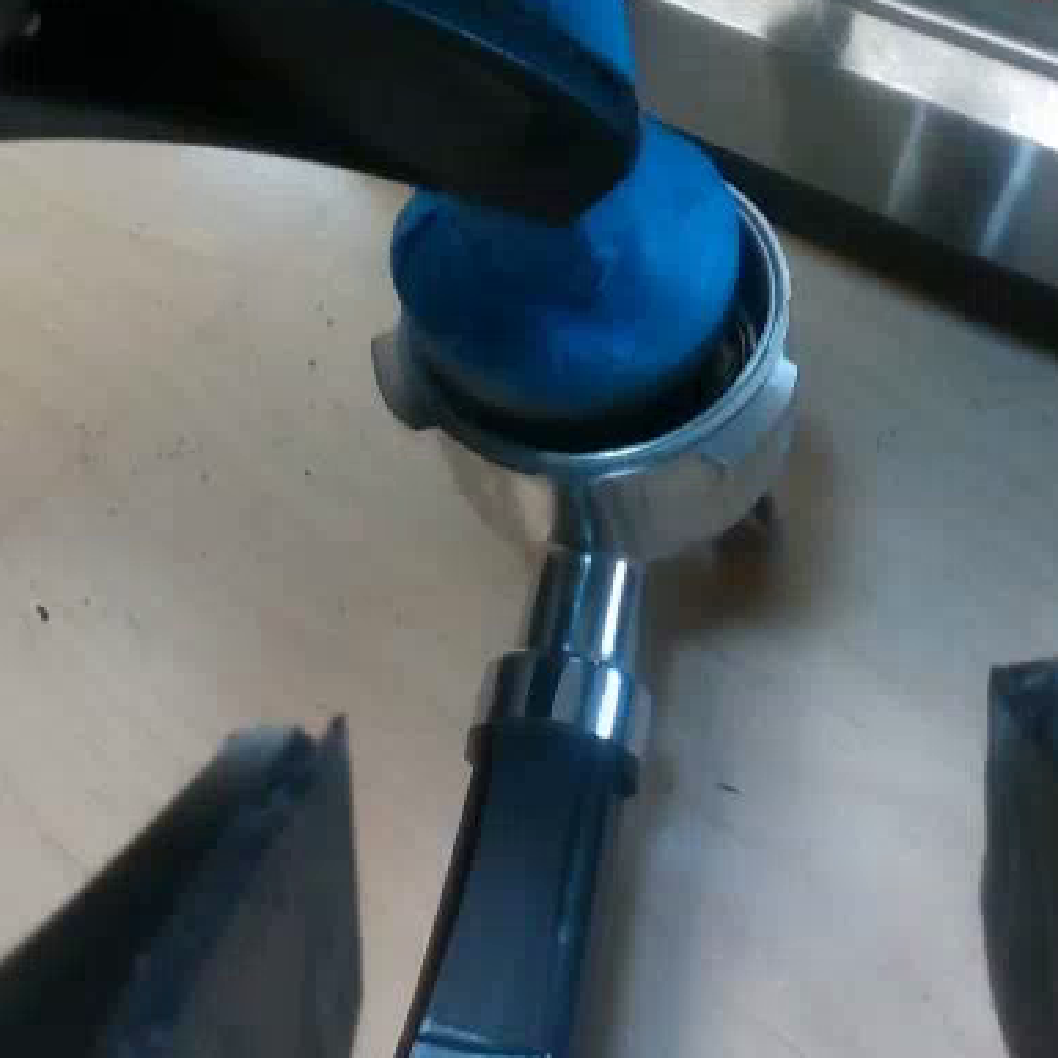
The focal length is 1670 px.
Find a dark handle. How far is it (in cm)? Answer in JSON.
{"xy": [507, 960], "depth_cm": 22.6}
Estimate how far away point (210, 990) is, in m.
0.086
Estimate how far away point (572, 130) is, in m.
0.191
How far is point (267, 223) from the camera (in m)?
0.366
